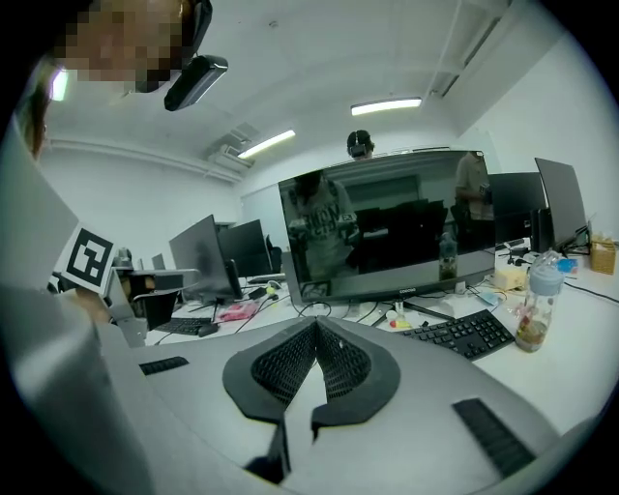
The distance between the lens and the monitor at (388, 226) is 1.1 feet.
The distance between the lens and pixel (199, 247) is 1.9 feet.
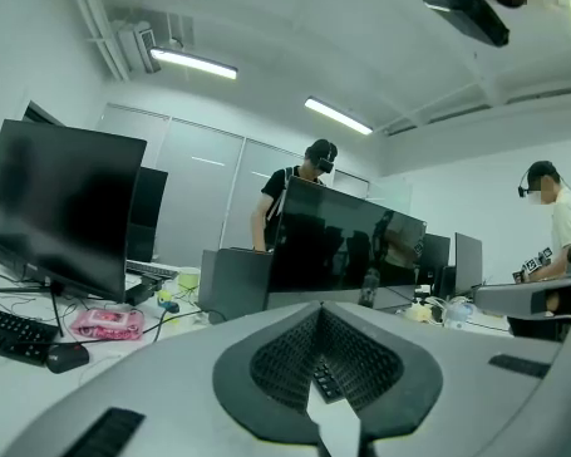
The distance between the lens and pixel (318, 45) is 6.4 feet.
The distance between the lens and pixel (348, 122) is 8.4 feet.
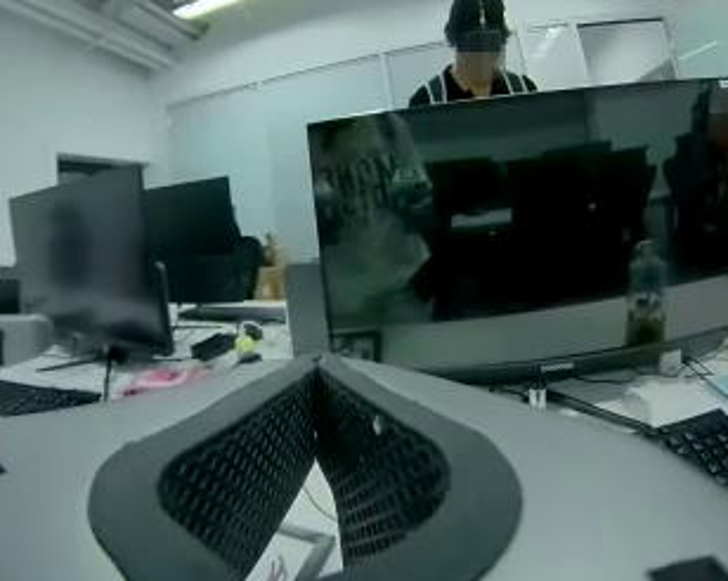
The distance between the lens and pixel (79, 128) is 7.8 feet.
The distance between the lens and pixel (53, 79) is 6.6 feet.
